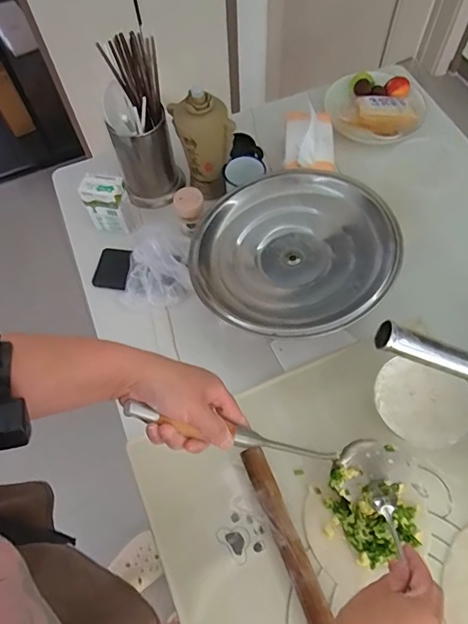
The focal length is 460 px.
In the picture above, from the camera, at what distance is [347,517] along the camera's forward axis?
587mm

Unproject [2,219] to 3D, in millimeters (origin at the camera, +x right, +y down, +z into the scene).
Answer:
(-887, -355, 1750)

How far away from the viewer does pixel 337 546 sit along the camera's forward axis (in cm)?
58.4

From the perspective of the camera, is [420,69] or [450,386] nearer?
[450,386]

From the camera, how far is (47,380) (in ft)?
1.24

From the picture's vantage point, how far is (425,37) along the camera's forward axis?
1829 mm

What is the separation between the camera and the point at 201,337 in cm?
72.4

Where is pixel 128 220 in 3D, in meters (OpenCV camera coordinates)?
(-0.186, -0.163, 0.809)

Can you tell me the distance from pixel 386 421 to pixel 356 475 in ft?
0.26

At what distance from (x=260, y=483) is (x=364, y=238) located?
36.0 centimetres

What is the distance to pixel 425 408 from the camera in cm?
65.5

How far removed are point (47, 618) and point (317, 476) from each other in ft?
1.40

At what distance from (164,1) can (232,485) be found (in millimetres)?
1263

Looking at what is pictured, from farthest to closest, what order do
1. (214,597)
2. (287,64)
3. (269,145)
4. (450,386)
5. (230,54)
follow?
(287,64), (230,54), (269,145), (450,386), (214,597)

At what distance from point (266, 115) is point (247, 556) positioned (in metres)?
0.81

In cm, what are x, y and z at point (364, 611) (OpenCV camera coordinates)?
(12.3, 28.1, 42.8)

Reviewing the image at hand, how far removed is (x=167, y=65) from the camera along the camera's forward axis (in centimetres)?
143.8

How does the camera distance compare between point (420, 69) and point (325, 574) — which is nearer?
point (325, 574)

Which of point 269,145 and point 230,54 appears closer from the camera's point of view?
point 269,145

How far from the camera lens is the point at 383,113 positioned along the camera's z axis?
0.85m

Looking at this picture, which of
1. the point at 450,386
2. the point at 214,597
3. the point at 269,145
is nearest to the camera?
the point at 214,597

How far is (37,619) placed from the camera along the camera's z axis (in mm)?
253

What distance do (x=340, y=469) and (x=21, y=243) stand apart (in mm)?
1665
